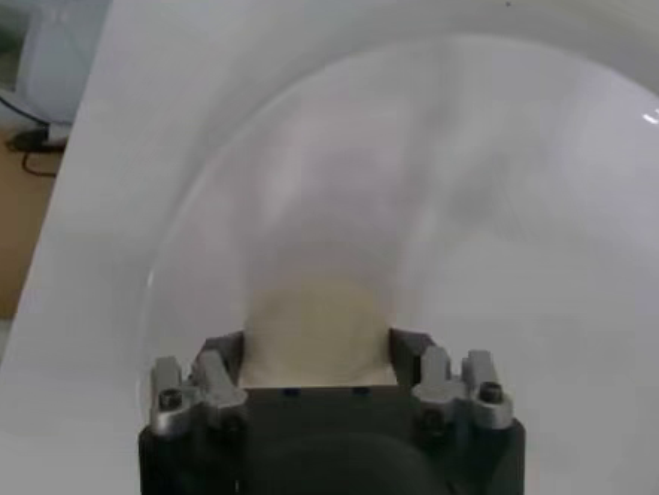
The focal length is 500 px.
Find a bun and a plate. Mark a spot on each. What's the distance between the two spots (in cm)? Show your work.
Bun: at (319, 328), depth ≈ 22.9 cm
Plate: at (540, 224), depth ≈ 25.5 cm
Offset in the image plane ≈ 12.5 cm
Depth offset = 25.5 - 22.9 = 2.6 cm
Distance = sqrt(offset in the image plane^2 + depth offset^2) = sqrt(12.5^2 + 2.6^2) = 12.8 cm
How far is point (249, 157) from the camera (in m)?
0.235
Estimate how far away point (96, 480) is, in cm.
25.6
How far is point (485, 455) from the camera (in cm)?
13.5
